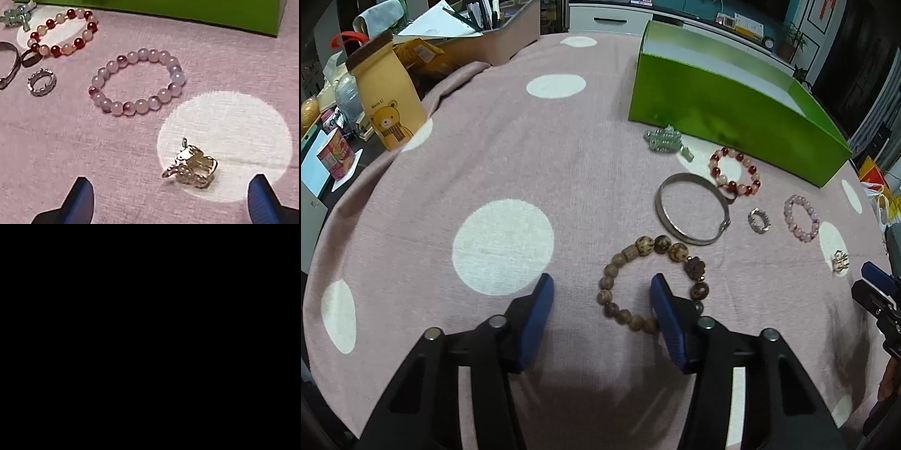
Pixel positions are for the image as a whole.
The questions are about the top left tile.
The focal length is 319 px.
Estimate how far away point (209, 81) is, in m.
0.195
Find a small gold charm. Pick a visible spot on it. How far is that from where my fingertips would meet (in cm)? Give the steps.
Where the fingertips would meet: pixel (175, 188), depth ≈ 12.9 cm
Small gold charm: pixel (193, 166), depth ≈ 15.0 cm
Ahead = object depth - fingertip depth = 15.0 - 12.9 = 2.1 cm
Right of the fingertips ≈ 0.9 cm
Down from the fingertips ≈ -0.5 cm
Total distance = √(ahead² + right² + down²) = √(2.1² + 0.9² + (-0.5)²) = 2.3 cm
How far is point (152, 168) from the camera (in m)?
0.165
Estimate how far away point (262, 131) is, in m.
0.168
